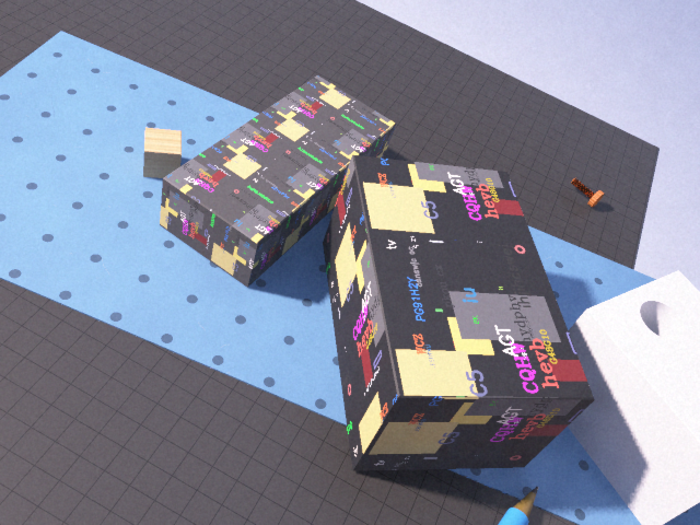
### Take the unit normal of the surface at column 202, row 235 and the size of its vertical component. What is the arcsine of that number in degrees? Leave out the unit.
0

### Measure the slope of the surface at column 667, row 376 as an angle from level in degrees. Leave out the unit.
0

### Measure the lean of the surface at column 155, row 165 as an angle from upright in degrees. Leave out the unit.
0

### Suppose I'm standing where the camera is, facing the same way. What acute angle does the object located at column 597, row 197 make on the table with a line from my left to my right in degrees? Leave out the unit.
46

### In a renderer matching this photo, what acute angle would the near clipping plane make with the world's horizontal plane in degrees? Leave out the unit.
43

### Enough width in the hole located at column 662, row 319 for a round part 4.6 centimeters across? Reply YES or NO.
NO

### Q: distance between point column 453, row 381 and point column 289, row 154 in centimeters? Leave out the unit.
19.8

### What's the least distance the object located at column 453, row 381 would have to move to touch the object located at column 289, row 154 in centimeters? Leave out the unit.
1.3

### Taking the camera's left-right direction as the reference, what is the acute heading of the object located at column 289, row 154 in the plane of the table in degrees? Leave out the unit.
57

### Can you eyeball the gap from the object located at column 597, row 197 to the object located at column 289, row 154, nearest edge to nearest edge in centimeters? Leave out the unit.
16.3

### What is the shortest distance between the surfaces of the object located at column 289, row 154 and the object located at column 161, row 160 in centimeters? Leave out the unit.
2.0

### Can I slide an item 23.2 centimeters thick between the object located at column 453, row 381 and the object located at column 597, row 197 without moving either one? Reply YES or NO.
NO

